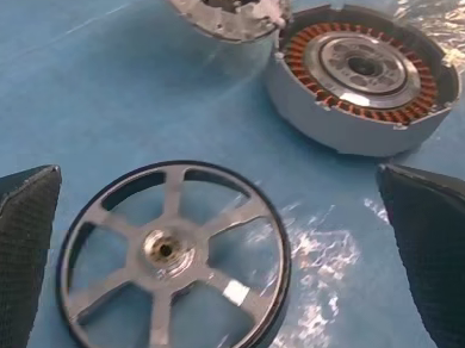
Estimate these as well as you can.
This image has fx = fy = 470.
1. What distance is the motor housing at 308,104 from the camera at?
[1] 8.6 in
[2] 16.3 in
[1]
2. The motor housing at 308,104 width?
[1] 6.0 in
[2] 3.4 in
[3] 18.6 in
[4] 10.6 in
[2]
